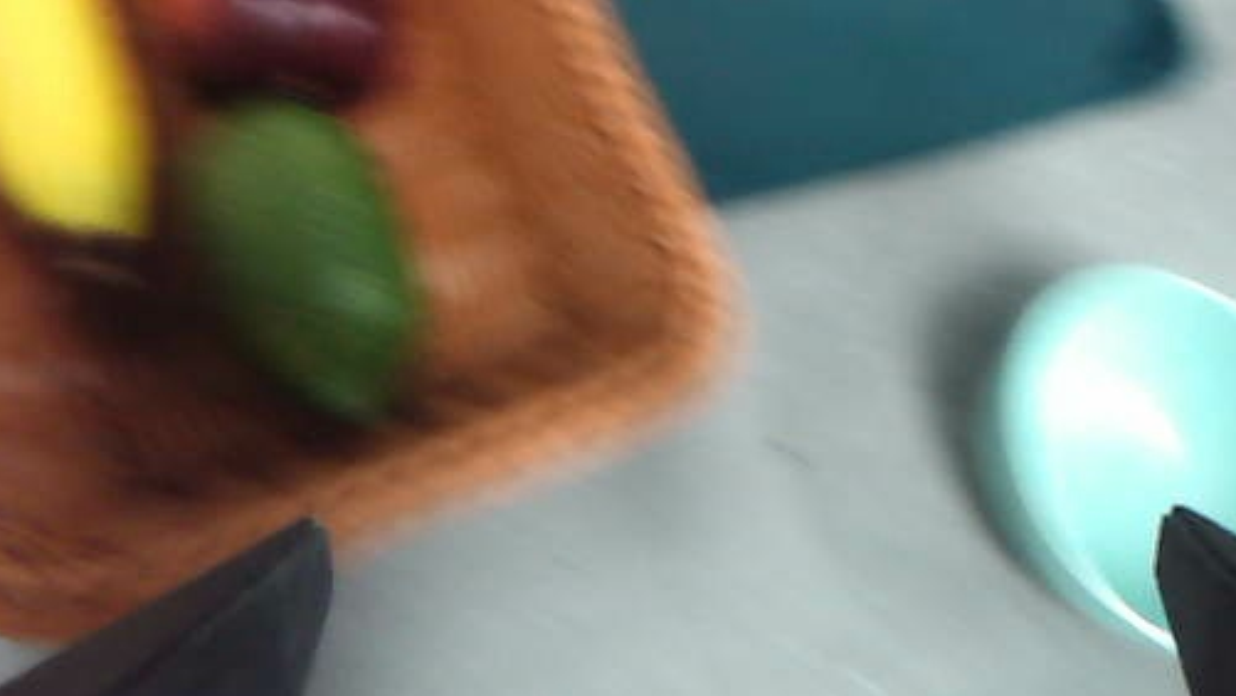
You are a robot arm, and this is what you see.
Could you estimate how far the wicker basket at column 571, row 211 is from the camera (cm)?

34.0 centimetres

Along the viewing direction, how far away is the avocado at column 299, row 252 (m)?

0.278 metres

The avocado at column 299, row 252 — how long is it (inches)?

3.6 inches

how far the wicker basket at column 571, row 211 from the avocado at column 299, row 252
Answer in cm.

8.6 centimetres

